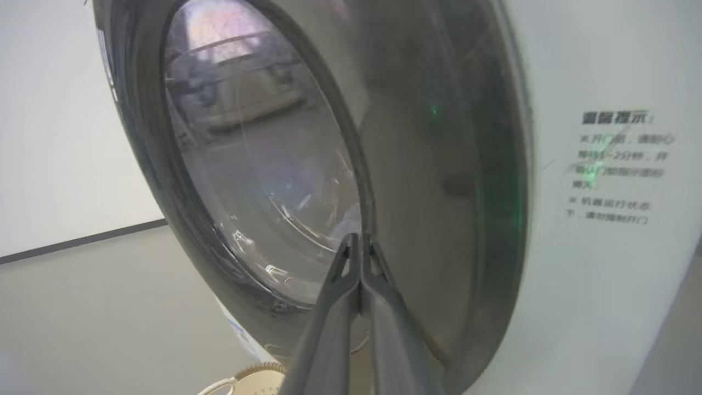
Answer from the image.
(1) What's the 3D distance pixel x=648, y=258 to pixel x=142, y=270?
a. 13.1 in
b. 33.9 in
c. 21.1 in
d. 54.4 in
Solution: d. 54.4 in
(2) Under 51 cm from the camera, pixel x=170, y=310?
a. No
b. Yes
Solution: a. No
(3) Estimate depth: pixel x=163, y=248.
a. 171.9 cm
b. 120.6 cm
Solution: b. 120.6 cm
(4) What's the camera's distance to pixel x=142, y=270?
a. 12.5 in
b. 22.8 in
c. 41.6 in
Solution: c. 41.6 in
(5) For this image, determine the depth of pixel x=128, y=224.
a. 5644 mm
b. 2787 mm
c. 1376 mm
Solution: c. 1376 mm
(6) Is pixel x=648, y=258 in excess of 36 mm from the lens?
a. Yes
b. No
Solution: a. Yes
